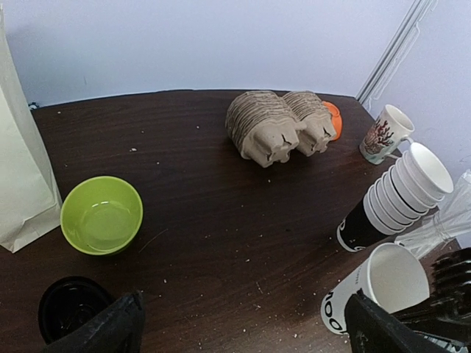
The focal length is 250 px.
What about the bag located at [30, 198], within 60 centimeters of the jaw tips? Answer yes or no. yes
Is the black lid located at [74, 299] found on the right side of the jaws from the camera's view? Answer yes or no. no
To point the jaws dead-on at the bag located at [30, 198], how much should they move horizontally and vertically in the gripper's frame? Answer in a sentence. To center the bag located at [30, 198] on the tool axis, the gripper moves 25.8 centimeters left and 2.3 centimeters down.
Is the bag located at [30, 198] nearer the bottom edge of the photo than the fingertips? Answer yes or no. No.
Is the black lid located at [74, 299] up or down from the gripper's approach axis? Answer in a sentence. To aim directly at the black lid located at [74, 299], the end effector must shift, in its own frame, down.
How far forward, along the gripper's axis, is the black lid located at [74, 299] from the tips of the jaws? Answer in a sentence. The axial distance from the jaws to the black lid located at [74, 299] is 6.1 centimeters.
